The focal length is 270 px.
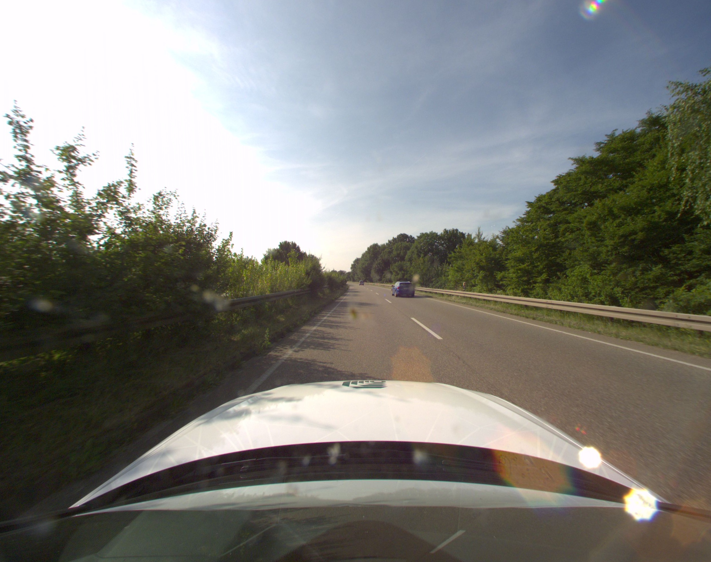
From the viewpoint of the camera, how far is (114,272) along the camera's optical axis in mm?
3853

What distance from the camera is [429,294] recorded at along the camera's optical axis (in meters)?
25.5

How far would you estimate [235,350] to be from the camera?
537 cm

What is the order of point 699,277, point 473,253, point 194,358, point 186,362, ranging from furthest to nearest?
point 473,253 → point 699,277 → point 194,358 → point 186,362

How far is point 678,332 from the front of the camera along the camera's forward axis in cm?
597

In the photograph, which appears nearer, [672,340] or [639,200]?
[672,340]

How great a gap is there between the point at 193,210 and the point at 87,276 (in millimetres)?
2432

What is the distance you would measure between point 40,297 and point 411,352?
208 inches

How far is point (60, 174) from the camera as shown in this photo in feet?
11.2

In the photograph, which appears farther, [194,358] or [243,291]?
[243,291]

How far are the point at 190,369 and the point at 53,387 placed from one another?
1.37 metres

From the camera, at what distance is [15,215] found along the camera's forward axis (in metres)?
2.76

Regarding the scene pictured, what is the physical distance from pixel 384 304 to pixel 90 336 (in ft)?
47.9

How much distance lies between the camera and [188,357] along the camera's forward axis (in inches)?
183

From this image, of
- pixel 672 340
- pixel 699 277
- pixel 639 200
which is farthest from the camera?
pixel 639 200

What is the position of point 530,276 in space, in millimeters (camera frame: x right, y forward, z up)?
(9769, 15251, 191)

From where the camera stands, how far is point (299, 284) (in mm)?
16531

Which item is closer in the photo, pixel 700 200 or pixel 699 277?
pixel 700 200

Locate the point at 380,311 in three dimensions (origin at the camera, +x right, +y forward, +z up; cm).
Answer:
(101, 1352, -158)

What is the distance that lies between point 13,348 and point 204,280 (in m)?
2.54

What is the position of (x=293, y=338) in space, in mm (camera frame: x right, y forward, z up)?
(-1820, 7256, -1595)

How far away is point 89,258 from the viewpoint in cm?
326

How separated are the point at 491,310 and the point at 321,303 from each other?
30.4 feet
